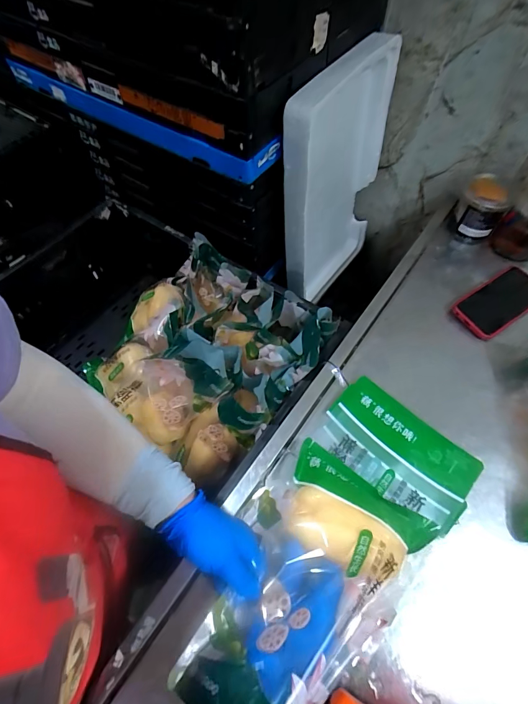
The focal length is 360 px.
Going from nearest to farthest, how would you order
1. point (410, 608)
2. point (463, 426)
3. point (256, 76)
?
point (410, 608) < point (256, 76) < point (463, 426)

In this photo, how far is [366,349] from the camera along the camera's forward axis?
0.58 m

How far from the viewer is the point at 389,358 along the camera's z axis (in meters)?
0.58

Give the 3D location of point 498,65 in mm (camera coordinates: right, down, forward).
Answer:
(397, -486, 608)

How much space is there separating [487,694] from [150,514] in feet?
1.33

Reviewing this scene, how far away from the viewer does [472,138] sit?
2.328ft

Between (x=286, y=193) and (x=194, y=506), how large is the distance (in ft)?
1.69

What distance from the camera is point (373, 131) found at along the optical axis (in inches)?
29.59

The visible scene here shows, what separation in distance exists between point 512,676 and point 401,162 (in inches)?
35.23

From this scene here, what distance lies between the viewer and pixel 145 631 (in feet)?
1.25

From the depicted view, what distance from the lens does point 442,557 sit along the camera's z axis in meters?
0.44

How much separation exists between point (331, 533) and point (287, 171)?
20.93 inches

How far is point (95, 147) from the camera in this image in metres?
0.74

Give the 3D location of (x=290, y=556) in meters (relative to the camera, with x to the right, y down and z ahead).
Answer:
(0.029, 0.222, 0.390)

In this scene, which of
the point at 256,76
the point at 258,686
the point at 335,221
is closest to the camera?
the point at 258,686

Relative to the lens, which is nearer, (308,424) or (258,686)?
(258,686)

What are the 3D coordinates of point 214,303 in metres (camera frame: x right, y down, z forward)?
(-0.101, -0.099, 0.731)

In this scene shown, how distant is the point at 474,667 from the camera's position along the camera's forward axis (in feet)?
1.29

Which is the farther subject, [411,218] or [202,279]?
[411,218]

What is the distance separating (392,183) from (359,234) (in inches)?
6.11

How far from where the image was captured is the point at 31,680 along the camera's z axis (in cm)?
17.8

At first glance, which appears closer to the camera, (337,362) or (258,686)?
(258,686)

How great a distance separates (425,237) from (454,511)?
1.615 feet
